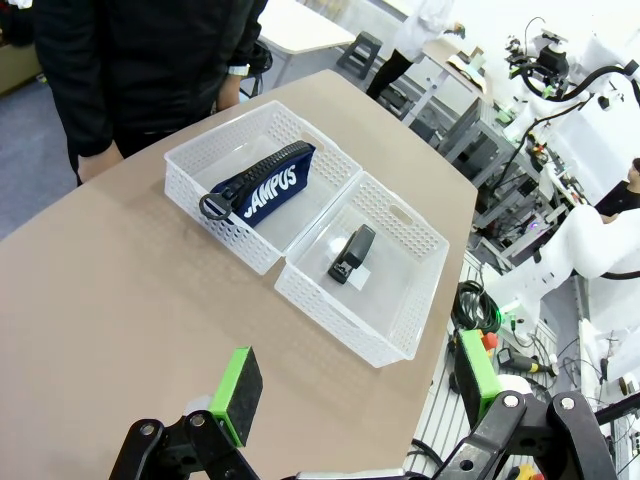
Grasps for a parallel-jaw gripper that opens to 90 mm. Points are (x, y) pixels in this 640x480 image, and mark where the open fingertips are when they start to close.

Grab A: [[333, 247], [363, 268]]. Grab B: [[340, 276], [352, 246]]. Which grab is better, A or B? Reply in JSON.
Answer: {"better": "A", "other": "finger_hits_object"}

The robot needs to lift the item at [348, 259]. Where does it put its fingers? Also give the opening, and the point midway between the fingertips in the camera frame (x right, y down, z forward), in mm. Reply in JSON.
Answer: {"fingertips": [[332, 247], [367, 259]], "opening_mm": 67, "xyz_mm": [48, 12, 597]}

